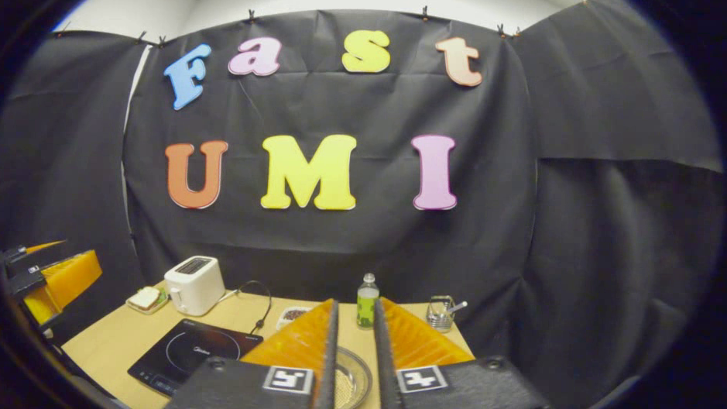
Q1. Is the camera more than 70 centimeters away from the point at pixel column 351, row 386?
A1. no

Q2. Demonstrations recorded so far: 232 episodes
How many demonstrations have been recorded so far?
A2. 232 episodes

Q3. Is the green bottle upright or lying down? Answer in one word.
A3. Upright

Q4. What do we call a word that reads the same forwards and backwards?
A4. It is called a palindrome.

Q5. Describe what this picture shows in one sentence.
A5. Two orange gripper fingers reach toward a table with a white toaster, a black cooktop and a green bottle, in front of a black curtain with colourful letters reading "Fast UMI".

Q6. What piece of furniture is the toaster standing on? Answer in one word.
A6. Table

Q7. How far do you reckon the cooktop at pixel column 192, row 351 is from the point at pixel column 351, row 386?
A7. 38.6 centimeters

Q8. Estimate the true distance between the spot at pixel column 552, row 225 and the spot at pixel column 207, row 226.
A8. 136.4 centimeters

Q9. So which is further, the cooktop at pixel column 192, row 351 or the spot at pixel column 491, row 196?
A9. the spot at pixel column 491, row 196

